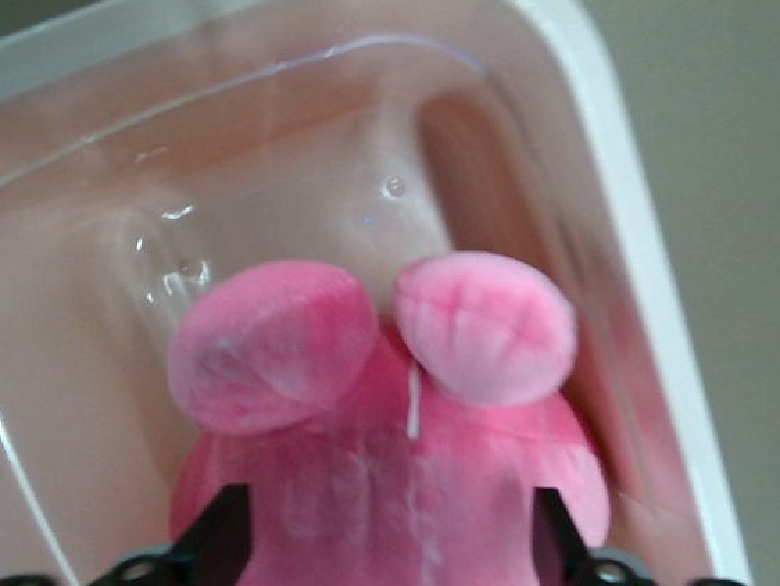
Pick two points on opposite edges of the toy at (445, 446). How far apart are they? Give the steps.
Actual size ~ 13.6 cm
Edges: (192, 452), (590, 444)
Apparent size = sqrt((590 - 192)**2 + (452 - 444)**2) = 398 px
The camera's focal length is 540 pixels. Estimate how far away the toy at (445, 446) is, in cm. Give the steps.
Distance = focal length * actual size / apparent size = 540 * 13.6 / 398 = 18.5 cm
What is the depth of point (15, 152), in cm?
17.8
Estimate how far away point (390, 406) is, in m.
0.180
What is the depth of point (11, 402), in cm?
19.6
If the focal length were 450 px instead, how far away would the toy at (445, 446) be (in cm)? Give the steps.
Distance = focal length * actual size / apparent size = 450 * 13.6 / 398 = 15.4 cm
